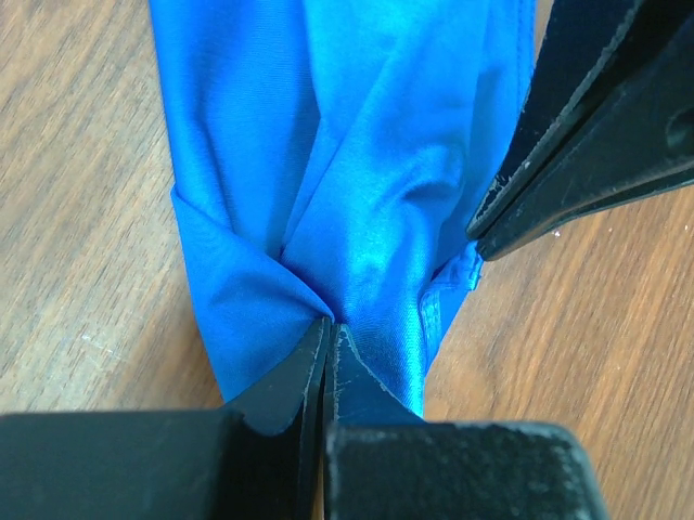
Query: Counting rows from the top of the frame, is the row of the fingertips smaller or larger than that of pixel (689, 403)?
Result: Smaller.
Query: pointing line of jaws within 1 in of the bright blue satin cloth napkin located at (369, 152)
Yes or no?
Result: No
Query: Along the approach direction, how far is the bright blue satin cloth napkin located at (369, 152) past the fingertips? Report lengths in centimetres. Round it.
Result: Approximately 5 cm.
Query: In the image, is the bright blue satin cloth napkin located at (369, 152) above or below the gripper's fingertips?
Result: Above.
